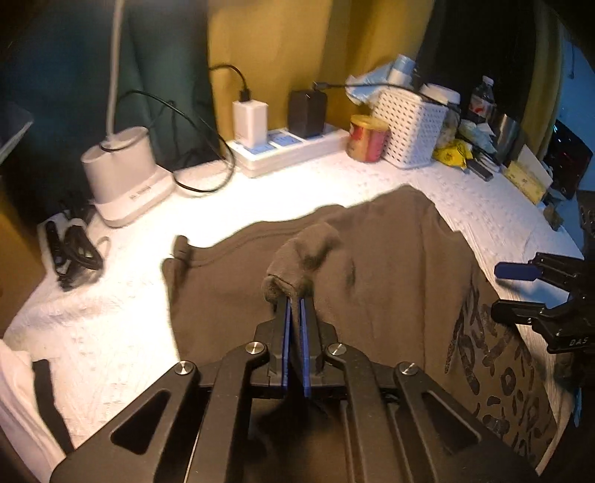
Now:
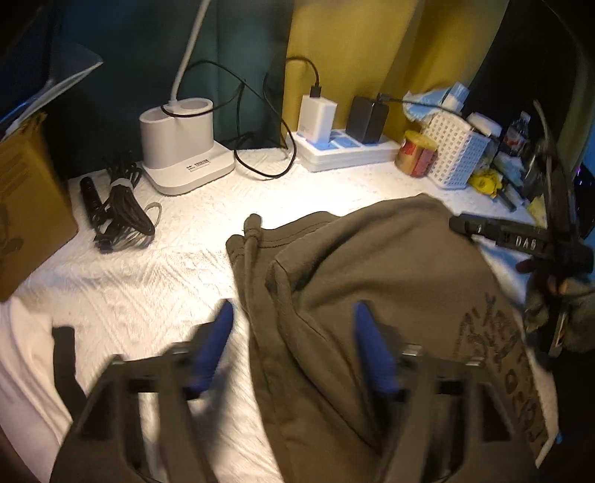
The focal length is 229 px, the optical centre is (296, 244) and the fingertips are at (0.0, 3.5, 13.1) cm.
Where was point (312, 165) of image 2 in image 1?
[250, 171]
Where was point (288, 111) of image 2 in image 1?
[221, 121]
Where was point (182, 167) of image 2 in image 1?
[126, 198]
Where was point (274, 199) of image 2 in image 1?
[214, 213]
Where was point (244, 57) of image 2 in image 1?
[170, 78]
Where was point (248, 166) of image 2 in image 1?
[185, 186]
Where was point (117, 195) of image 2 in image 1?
[68, 237]
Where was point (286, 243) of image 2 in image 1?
[216, 259]
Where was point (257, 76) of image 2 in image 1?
[185, 93]
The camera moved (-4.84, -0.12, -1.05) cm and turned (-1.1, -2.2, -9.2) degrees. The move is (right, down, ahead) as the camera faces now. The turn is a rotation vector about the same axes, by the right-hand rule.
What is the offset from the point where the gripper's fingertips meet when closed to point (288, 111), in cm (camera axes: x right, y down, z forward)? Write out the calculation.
Match in image 1: (221, 121)
Lens distortion: too large to triangulate
Depth by eye ≈ 26.5 cm
Right of the camera ≈ -1.0 cm
Down from the camera ≈ -17.6 cm
Offset = (right, down, depth) - fingertips = (-1.0, -17.6, 26.5) - (0.0, 3.5, 13.1) = (-1.0, -21.1, 13.4) cm
If I closed now, would that point be between the fingertips? no
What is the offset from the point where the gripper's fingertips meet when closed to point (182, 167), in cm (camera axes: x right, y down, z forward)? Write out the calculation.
Match in image 1: (126, 198)
Lens distortion: too large to triangulate
Depth by eye ≈ 22.0 cm
Right of the camera ≈ -12.6 cm
Down from the camera ≈ -8.5 cm
Offset = (right, down, depth) - fingertips = (-12.6, -8.5, 22.0) - (0.0, 3.5, 13.1) = (-12.6, -12.0, 8.9) cm
If I closed now, would that point be between the fingertips? no
